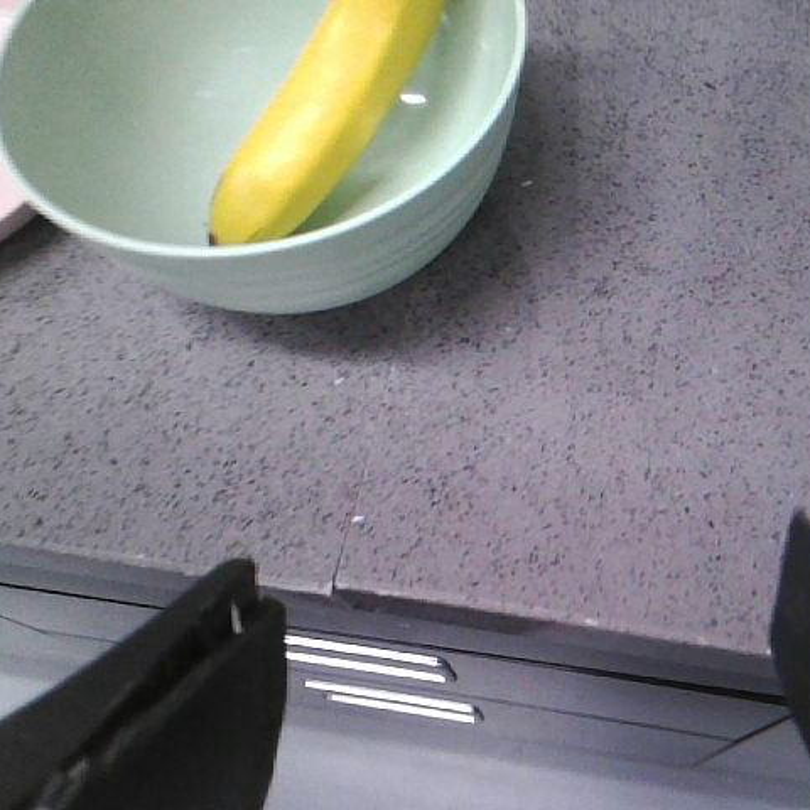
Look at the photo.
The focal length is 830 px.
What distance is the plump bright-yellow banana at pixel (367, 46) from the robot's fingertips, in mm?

The gap is 276 mm.

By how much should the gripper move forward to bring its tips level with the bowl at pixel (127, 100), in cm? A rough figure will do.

Still 28 cm.

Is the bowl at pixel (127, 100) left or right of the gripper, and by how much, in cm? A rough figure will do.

I'd say 17 cm to the left.

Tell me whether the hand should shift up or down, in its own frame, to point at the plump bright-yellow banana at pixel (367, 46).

The gripper should go up.

